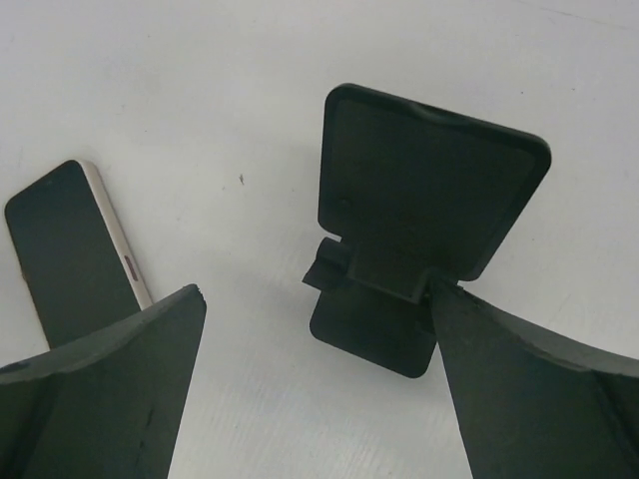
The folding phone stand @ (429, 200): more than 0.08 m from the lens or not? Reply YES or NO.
YES
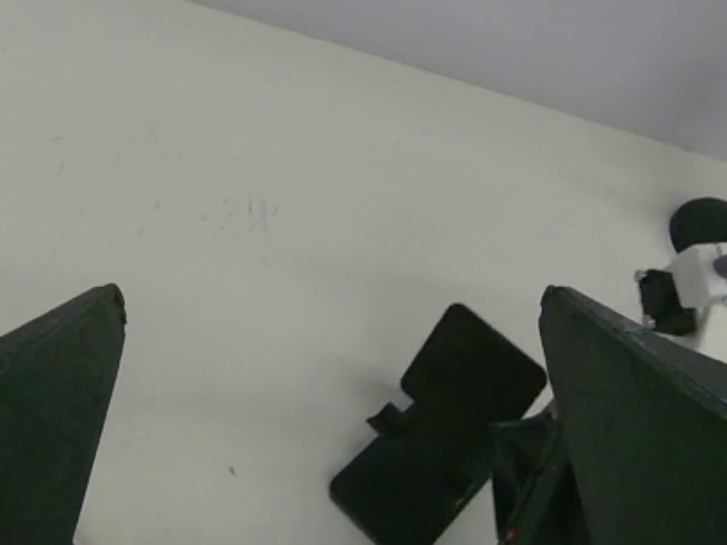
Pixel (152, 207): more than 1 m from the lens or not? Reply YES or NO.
NO
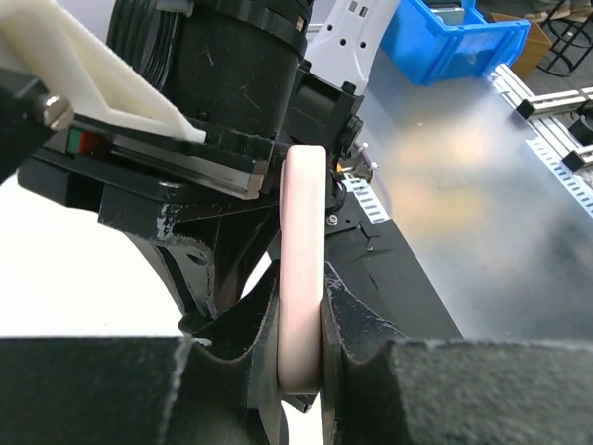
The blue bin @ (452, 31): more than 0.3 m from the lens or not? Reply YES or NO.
YES
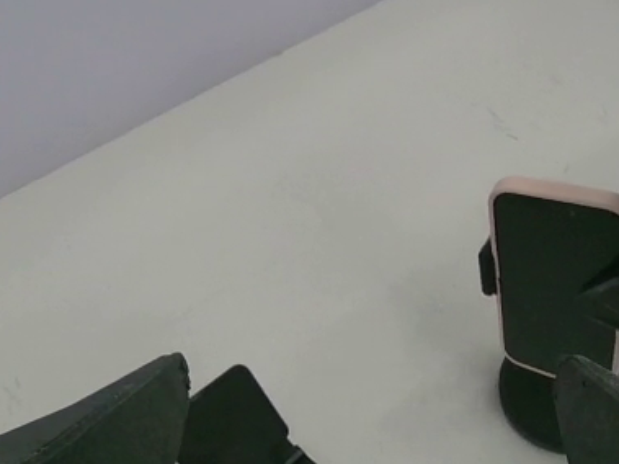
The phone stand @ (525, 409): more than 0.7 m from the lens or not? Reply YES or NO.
NO
